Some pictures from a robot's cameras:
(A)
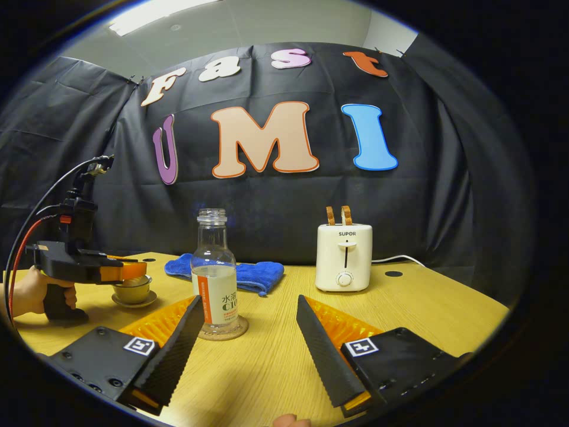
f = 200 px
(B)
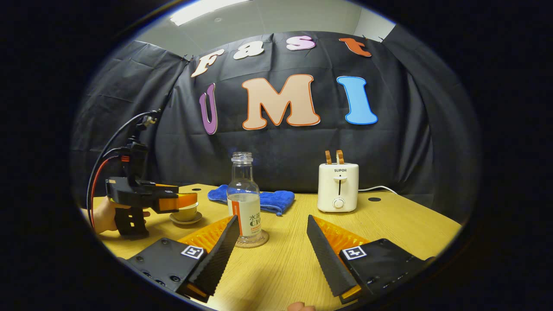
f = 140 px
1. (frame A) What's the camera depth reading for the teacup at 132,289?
0.224m
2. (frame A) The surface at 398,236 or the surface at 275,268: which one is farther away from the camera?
the surface at 398,236
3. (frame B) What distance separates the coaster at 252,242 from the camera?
0.242m
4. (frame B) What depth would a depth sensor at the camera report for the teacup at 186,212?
0.267m
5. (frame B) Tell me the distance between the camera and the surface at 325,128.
0.607m
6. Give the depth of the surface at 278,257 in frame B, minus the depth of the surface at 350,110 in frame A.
-0.431m
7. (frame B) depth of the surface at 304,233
0.285m
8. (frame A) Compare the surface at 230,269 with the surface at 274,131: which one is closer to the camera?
the surface at 230,269
